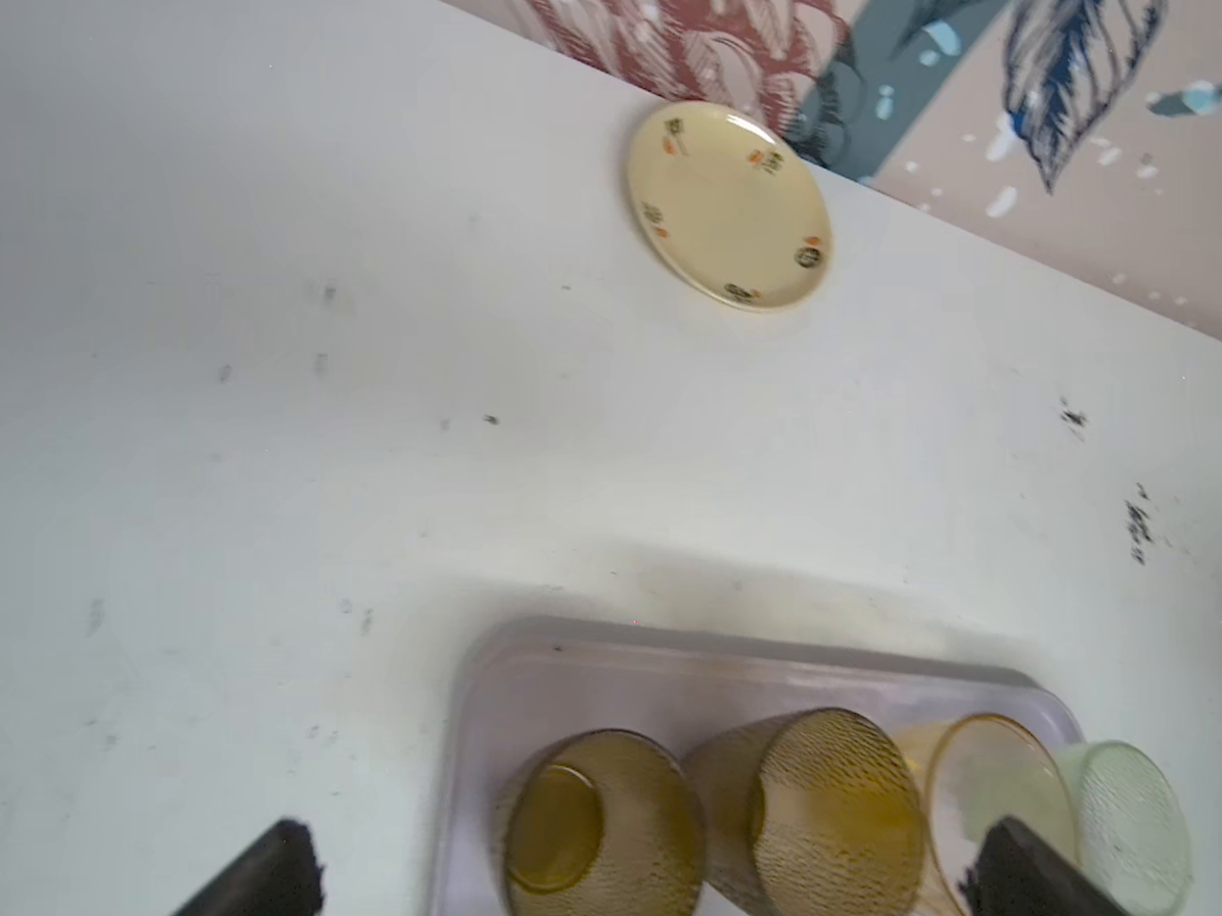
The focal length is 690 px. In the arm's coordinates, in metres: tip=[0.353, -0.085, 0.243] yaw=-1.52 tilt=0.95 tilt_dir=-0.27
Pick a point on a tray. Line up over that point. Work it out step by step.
Tray: pixel (560, 676)
Where the gripper would land: (421, 805)
Offset right in the picture ≈ 0.057 m
Offset up in the picture ≈ 0.051 m
Picture right, in the arm's axes = (cos(yaw), sin(yaw)) = (cos(-1.52), sin(-1.52)) = (0.051, -0.999)
Picture up, in the arm's axes = (-sin(yaw), cos(yaw)) = (0.999, 0.051)
Move = offset right × picture right + offset up × picture up = 0.057 × (0.051, -0.999) + 0.051 × (0.999, 0.051) = (0.054, -0.054) m
New position = tip + move = (0.353, -0.085) + (0.054, -0.054) = (0.407, -0.139) m
Distance to move = √(0.054² + (-0.054)²) = 0.076 m
Lined up before moving (within 0.02 m)? 0.076 ≥ 0.02, so no
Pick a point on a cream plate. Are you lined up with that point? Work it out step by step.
Cream plate: pixel (731, 212)
Where the gripper would land: (421, 805)
Offset right in the picture ≈ 0.161 m
Offset up in the picture ≈ 0.341 m
Picture right, in the arm's axes = (cos(yaw), sin(yaw)) = (cos(-1.52), sin(-1.52)) = (0.051, -0.999)
Picture up, in the arm's axes = (-sin(yaw), cos(yaw)) = (0.999, 0.051)
Move = offset right × picture right + offset up × picture up = 0.161 × (0.051, -0.999) + 0.341 × (0.999, 0.051) = (0.349, -0.143) m
New position = tip + move = (0.353, -0.085) + (0.349, -0.143) = (0.702, -0.228) m
Distance to move = √(0.349² + (-0.143)²) = 0.377 m
Lined up (within 0.02 m)? 0.377 ≥ 0.02, so no
